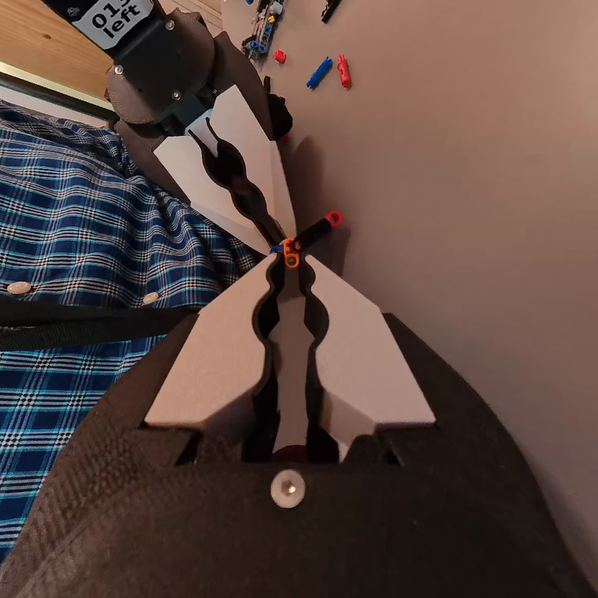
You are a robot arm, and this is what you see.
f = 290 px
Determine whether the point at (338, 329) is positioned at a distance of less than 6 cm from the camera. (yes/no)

No

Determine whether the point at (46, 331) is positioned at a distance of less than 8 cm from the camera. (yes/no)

No

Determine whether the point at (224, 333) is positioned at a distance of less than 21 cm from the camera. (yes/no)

Yes

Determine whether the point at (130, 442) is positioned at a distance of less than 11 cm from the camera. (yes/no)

Yes

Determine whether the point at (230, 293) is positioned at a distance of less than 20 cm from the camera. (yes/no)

Yes

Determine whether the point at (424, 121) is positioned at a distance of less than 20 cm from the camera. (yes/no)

Yes

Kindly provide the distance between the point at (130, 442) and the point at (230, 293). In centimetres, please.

5.4

